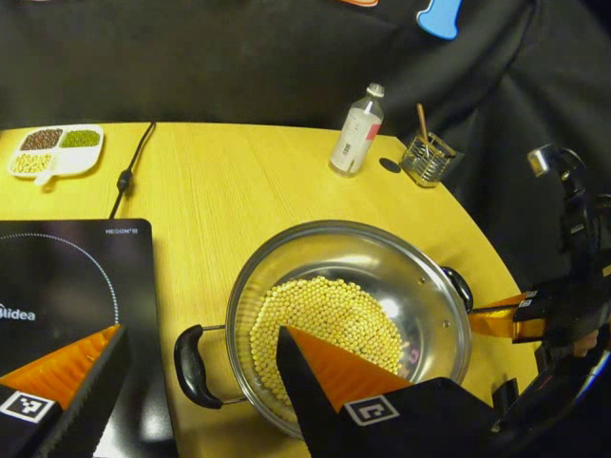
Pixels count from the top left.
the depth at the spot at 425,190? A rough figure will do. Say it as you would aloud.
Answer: Sixty-two centimetres
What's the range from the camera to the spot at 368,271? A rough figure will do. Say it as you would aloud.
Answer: Thirty-five centimetres
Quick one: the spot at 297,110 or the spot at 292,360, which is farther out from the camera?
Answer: The spot at 297,110
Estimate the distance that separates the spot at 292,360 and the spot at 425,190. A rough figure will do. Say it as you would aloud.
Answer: Fifty-seven centimetres
